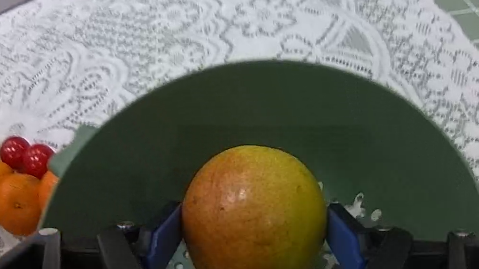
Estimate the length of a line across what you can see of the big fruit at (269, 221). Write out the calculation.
Real size ~ 5.1 cm
Endpoints: (182, 221), (325, 221)
Size in pixels = 325 - 182 = 143 px
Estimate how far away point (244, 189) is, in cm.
11.5
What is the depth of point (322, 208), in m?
0.124
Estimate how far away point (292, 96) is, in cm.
18.6
